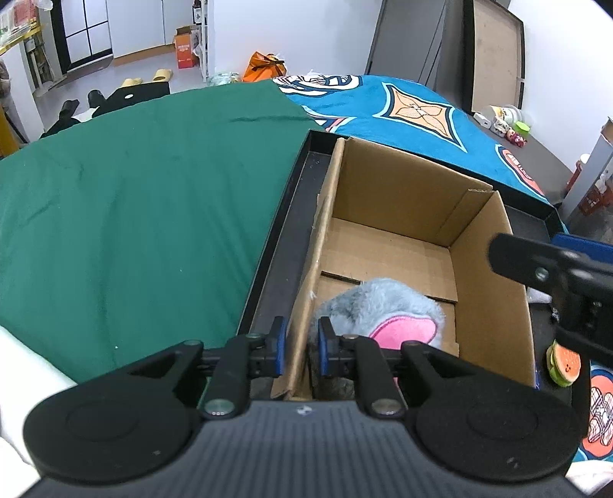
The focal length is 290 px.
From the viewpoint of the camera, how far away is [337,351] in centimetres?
10.0

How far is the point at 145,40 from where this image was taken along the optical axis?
166.0 cm

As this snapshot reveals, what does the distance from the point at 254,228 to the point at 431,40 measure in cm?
136.6

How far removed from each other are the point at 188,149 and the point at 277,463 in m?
0.41

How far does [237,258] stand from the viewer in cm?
27.4

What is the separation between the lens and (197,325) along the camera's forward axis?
0.23 metres

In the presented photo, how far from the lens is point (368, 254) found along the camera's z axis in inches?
10.68

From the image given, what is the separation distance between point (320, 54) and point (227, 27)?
0.55 meters

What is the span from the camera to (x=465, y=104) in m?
0.65

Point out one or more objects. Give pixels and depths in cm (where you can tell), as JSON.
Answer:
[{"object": "black tray", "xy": [290, 215], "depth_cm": 30.2}, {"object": "green cloth", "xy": [133, 199], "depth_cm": 30.7}, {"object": "small watermelon-patterned soft toy", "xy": [563, 364]}, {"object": "open cardboard box", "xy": [398, 215], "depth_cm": 27.1}]

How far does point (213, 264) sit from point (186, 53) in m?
2.02

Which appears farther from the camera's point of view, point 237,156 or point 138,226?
point 237,156

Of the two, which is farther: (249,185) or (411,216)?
(249,185)

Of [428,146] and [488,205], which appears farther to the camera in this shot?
[428,146]

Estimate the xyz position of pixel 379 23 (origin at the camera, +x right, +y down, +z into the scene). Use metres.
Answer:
(0.452, -1.361, 1.222)

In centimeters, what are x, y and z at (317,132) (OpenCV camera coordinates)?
(1.9, -16.1, 35.2)

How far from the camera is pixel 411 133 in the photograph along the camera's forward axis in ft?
1.48

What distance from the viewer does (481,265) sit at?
221 mm
